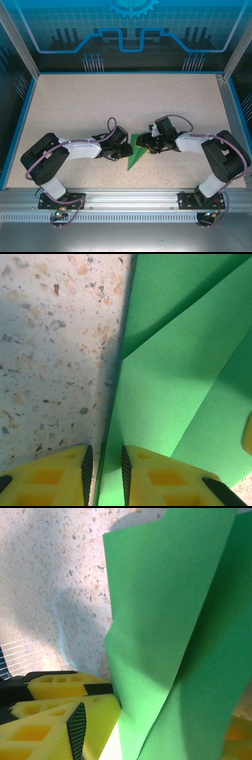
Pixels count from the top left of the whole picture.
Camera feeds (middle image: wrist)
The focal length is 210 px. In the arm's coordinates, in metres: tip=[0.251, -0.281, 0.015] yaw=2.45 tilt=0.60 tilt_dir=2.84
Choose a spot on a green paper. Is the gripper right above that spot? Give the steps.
Green paper: at (172, 401)
Where the gripper would land: (106, 454)
Gap right in the image: about 0.033 m
Gap up in the image: about 0.022 m
Image right, in the arm's axes = (cos(yaw), sin(yaw)) = (cos(2.45), sin(2.45)) = (-0.770, 0.638)
Image up, in the arm's axes = (-sin(yaw), cos(yaw)) = (-0.638, -0.770)
Move = gap right * image right + gap up * image up = 0.033 * (-0.770, 0.638) + 0.022 * (-0.638, -0.770) = (-0.039, 0.004) m
Target = tip + move = (0.251, -0.281) + (-0.039, 0.004) = (0.212, -0.277) m
Distance to move = sqrt((-0.039)^2 + 0.004^2) = 0.039 m
Lined up (within 0.02 m)? 0.039 >= 0.02, so no
